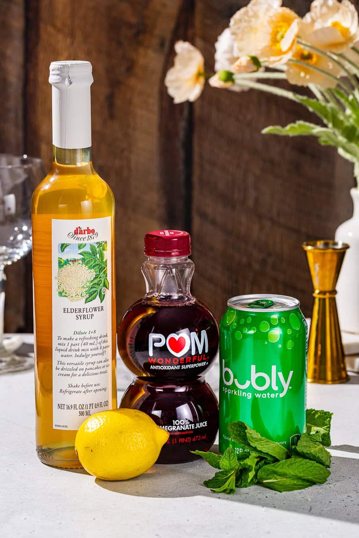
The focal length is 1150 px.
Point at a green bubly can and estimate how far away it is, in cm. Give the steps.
Position in the image: (263, 368)
Edge pixels: (263, 294), (263, 436)
Size in pixels = 436 - 294 = 142 px
Physical size ~ 10.6 cm
Distance from the camera = focal length * physical size / size in pixels = 1150 * 10.6 / 142 = 85.8 cm
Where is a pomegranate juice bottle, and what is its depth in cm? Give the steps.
Position in the image: (170, 349)
Edge pixels: (159, 231), (181, 462)
Size in pixels = sqrt((181 - 159)**2 + (462 - 231)**2) = 232 px
Physical size ~ 18.1 cm
Distance from the camera = focal length * physical size / size in pixels = 1150 * 18.1 / 232 = 89.7 cm
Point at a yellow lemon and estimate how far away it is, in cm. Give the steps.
Position in the image: (119, 443)
Edge pixels: (76, 449), (168, 436)
Size in pixels = sqrt((168 - 76)**2 + (449 - 436)**2) = 93 px
Physical size ~ 7.0 cm
Distance from the camera = focal length * physical size / size in pixels = 1150 * 7.0 / 93 = 86.6 cm
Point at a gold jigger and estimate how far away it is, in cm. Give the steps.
Position in the image: (326, 314)
Edge pixels: (324, 241), (326, 382)
Size in pixels = sqrt((326 - 324)**2 + (382 - 241)**2) = 141 px
Physical size ~ 13.6 cm
Distance from the camera = focal length * physical size / size in pixels = 1150 * 13.6 / 141 = 110.9 cm
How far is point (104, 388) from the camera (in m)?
0.899
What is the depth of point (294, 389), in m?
0.865
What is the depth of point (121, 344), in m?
0.914
